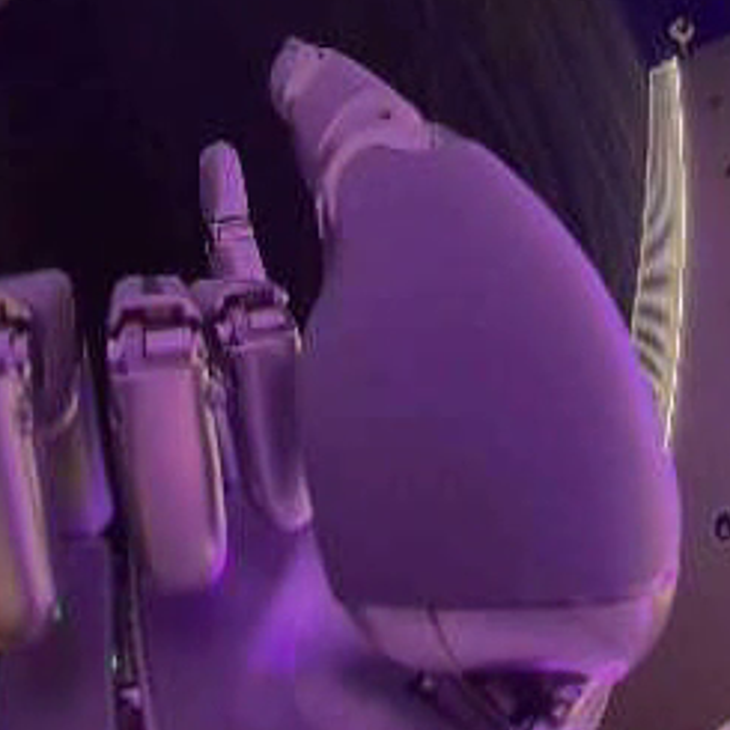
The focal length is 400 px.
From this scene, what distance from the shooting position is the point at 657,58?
6.379 ft

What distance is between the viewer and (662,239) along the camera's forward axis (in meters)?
1.476

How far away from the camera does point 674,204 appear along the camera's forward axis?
1506mm

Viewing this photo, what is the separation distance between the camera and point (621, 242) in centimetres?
135.3

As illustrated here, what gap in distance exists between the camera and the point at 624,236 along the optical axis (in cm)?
137.3

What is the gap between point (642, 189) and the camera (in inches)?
63.41

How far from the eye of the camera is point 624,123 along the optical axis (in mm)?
1473

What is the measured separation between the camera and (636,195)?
5.028 feet
